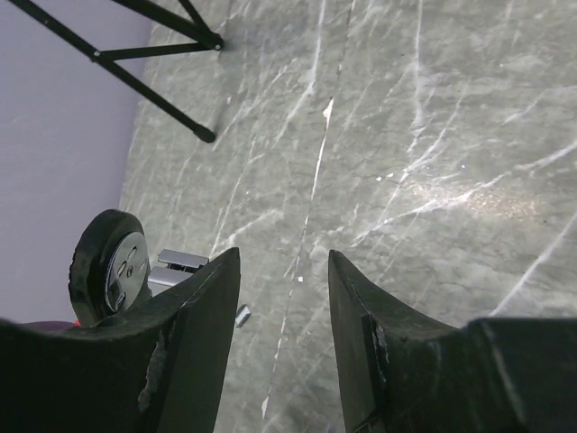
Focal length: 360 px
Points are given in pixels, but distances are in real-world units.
Question: How far would I have to move to get from pixel column 325, row 191 to pixel column 405, row 355 in a straight line?
Answer: 28.7 centimetres.

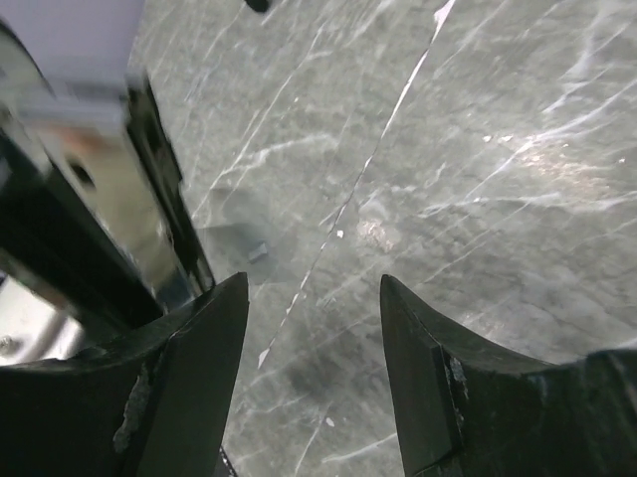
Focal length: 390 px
Question: How far would I have to move to get from pixel column 76, row 18 to pixel column 570, row 257 in a straight line?
Answer: 68.9 centimetres.

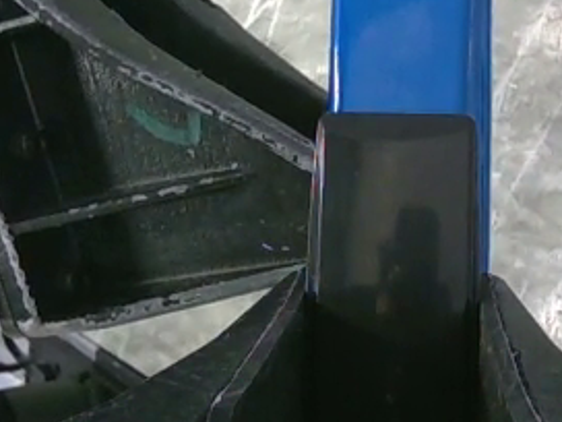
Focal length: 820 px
Question: How far would I have to move to get from pixel column 366, row 348 to pixel column 228, row 205 in a straight line?
Answer: 5.3 centimetres.

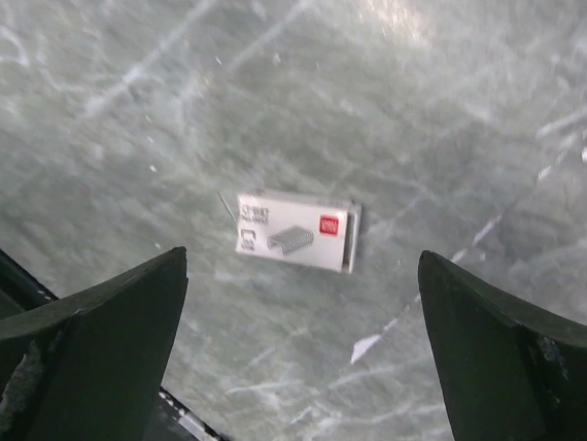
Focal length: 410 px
Question: How far would I have to move to get from pixel column 20, row 61 to pixel column 297, row 39 in a straight line?
Answer: 15.9 centimetres.

